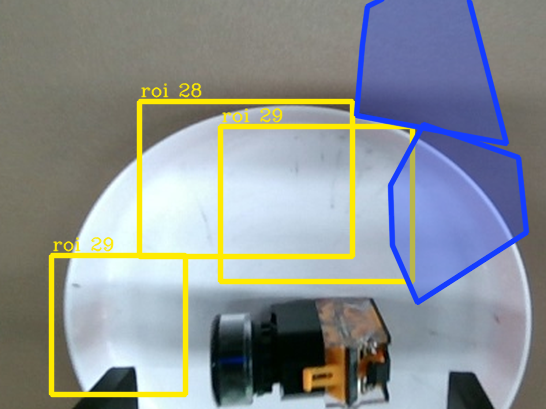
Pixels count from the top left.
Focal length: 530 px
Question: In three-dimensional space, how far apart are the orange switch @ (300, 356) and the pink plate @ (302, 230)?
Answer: ~4.9 centimeters

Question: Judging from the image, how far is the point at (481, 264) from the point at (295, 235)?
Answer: Just about 7.6 centimeters.

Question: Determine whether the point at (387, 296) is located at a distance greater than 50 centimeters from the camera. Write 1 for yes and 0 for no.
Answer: 0

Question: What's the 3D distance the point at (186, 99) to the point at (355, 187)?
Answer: Somewhere around 7.4 centimeters.

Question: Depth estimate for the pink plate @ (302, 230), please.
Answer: The camera is 21.6 centimeters from the pink plate @ (302, 230).

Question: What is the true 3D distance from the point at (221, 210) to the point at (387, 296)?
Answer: Roughly 7.7 centimeters in a straight line.

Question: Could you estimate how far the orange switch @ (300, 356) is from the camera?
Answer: 19.6 centimeters from the camera.

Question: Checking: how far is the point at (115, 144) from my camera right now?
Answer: Roughly 21.8 centimeters.

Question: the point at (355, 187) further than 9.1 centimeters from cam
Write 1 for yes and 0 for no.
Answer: 1

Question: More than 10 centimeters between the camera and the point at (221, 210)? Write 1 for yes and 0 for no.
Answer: 1

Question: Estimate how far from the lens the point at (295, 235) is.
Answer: The point at (295, 235) sits about 21.7 centimeters away.

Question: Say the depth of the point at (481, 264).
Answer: 20.6 centimeters, roughly.

